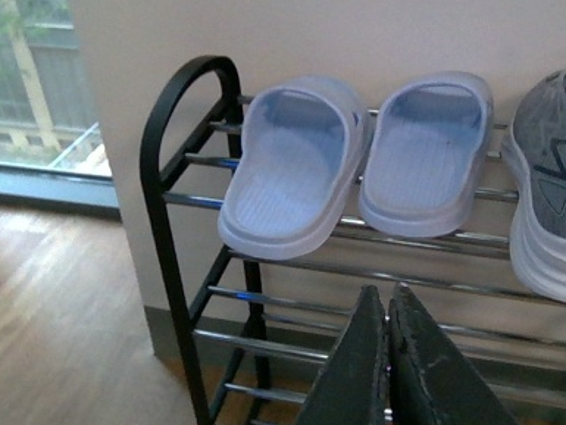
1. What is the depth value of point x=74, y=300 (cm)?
It's roughly 121.1 centimeters from the lens.
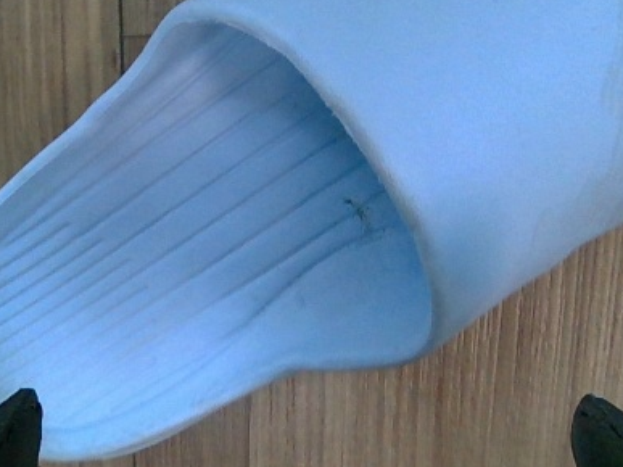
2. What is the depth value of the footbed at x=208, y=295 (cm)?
It's roughly 16.5 centimeters from the lens.
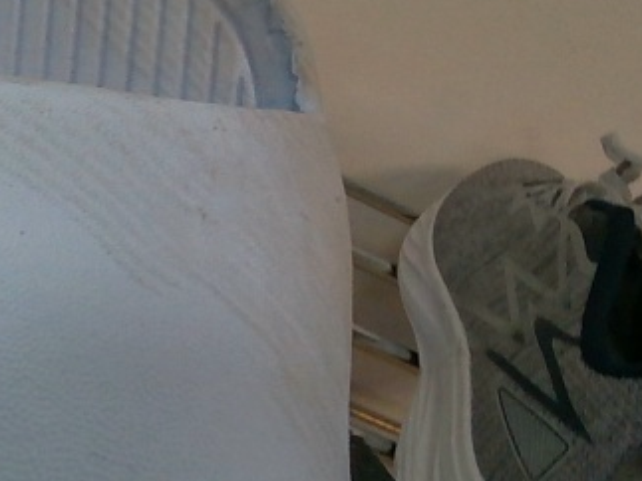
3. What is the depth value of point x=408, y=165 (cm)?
It's roughly 48.4 centimeters from the lens.
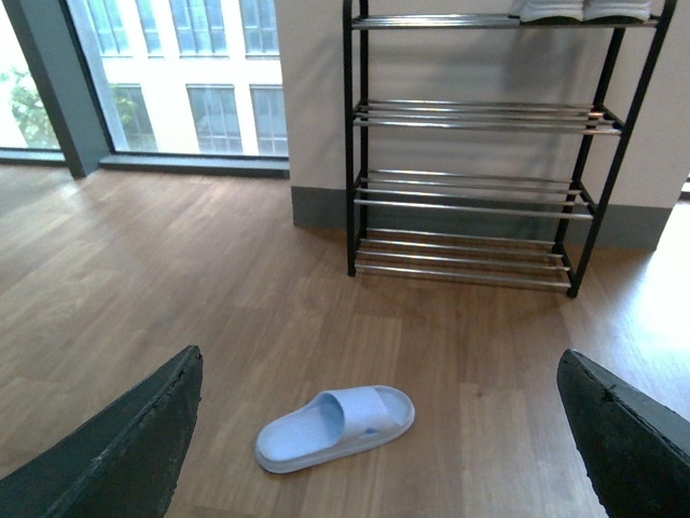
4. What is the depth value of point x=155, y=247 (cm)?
It's roughly 115.5 centimeters from the lens.
